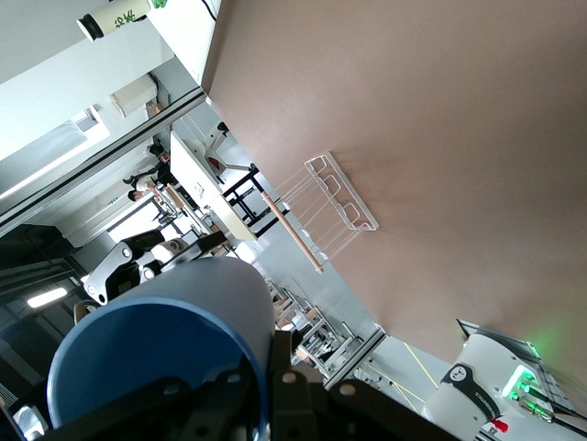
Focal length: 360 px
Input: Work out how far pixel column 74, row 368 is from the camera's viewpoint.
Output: 13.9 cm.
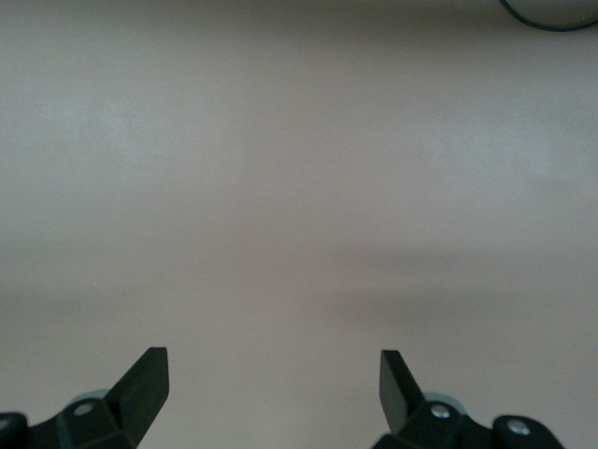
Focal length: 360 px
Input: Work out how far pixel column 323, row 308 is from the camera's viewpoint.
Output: 58.9 cm.
